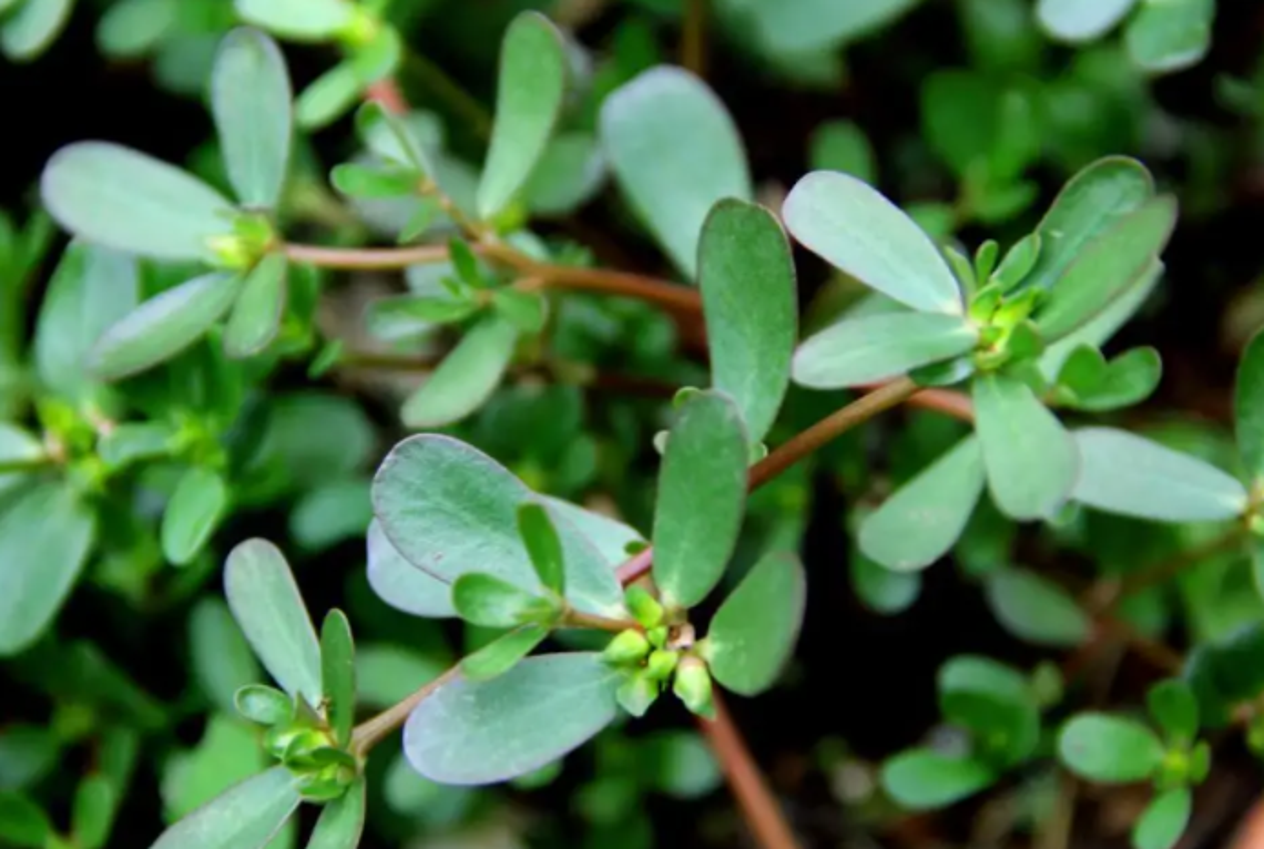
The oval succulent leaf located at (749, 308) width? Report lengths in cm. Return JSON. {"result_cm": 0.8}
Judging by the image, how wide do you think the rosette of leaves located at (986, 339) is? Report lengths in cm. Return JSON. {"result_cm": 4.2}
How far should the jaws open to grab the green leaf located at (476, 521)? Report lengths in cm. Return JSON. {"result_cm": 1.1}
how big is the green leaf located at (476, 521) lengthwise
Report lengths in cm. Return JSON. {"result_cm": 2.4}
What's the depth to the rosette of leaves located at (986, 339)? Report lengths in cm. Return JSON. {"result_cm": 18.4}
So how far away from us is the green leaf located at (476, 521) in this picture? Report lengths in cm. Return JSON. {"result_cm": 17.8}
